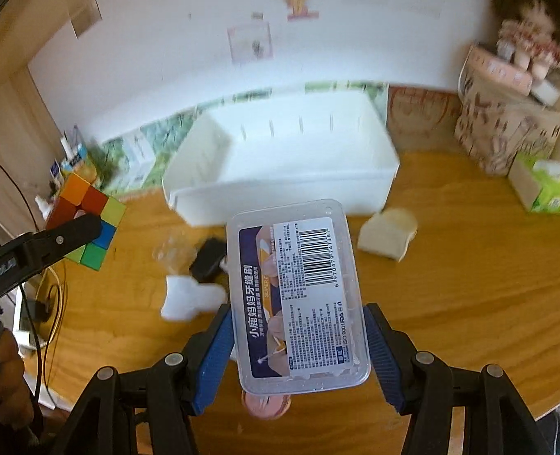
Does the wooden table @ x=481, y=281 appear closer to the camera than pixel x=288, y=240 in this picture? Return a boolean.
false
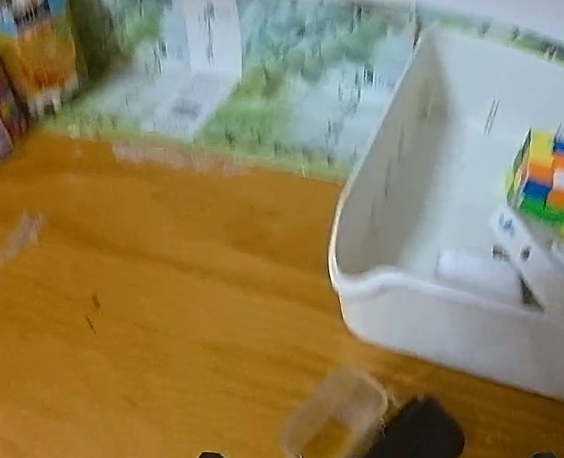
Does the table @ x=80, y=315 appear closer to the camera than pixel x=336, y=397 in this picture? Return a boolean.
false
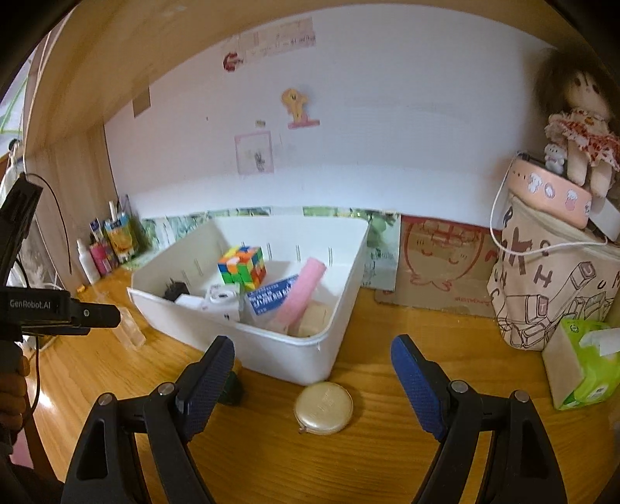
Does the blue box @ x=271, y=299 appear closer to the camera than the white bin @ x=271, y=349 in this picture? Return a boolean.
false
